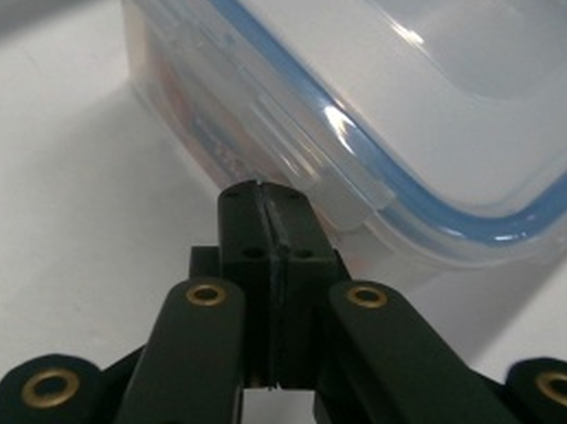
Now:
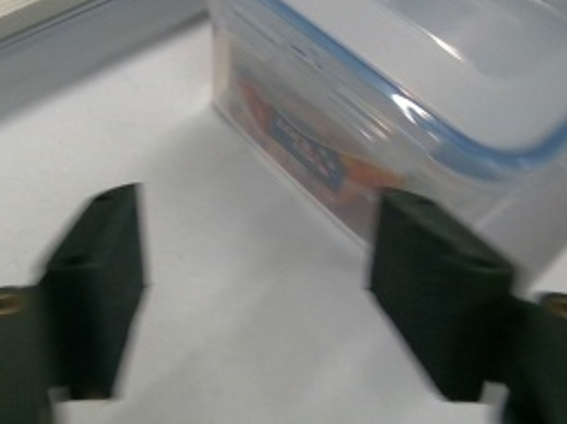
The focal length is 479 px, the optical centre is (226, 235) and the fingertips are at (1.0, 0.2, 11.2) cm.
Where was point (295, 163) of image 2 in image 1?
[219, 171]
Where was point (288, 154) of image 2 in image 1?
[211, 160]
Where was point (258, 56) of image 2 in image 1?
[161, 35]
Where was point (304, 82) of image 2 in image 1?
[218, 79]
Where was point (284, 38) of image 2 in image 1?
[193, 14]
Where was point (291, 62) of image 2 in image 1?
[201, 49]
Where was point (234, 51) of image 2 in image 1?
[145, 21]
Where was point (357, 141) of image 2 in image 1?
[281, 172]
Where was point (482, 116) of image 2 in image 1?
[450, 154]
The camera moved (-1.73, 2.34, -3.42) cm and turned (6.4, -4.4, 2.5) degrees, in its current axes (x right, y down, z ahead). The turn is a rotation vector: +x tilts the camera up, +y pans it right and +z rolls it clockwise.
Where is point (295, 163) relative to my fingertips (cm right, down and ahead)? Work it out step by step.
Match in image 1: (219, 171)
Lens distortion: small
Without the rotation = (219, 171) rotated by (-6.4, 4.4, -2.5) degrees = (254, 224)
Parallax in y = 224 - 163 = 61 px
Pixels from centre = 224 - 235 = -11 px
Depth = (focal length · move down - pixels from centre · move ahead) / parallax = (479 · 2.34 - (-11) · (-3.42)) / 61 = (1120.86 - 37.62) / 61 = 1083.24 / 61 = 17.8 cm
Right of the camera = (x - centre x) · depth / focal length = (295 - 226) · 17.8 / 479 = 2.6 cm
Down from the camera = (y - centre y) · depth / focal length = (163 - 235) · 17.8 / 479 = -2.7 cm
From the fingertips = (right, down, depth) - fingertips = (2.6, -2.7, 17.8) - (1.0, 0.2, 11.2) = (1.6, -2.9, 6.6) cm
Would the fingertips close on that exact spot? no
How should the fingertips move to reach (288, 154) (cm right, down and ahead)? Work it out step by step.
Match in image 1: (211, 160)
Lens distortion: small
Without the rotation = (211, 160) rotated by (-6.4, 4.4, -2.5) degrees = (246, 214)
Parallax in y = 214 - 154 = 60 px
Pixels from centre = 214 - 235 = -21 px
Depth = (focal length · move down - pixels from centre · move ahead) / parallax = (479 · 2.34 - (-21) · (-3.42)) / 60 = (1120.86 - 71.82) / 60 = 1049.04 / 60 = 17.5 cm
Right of the camera = (x - centre x) · depth / focal length = (288 - 226) · 17.5 / 479 = 2.3 cm
Down from the camera = (y - centre y) · depth / focal length = (154 - 235) · 17.5 / 479 = -3.0 cm
From the fingertips = (right, down, depth) - fingertips = (2.3, -3.0, 17.5) - (1.0, 0.2, 11.2) = (1.3, -3.2, 6.3) cm
Would the fingertips close on that exact spot? no
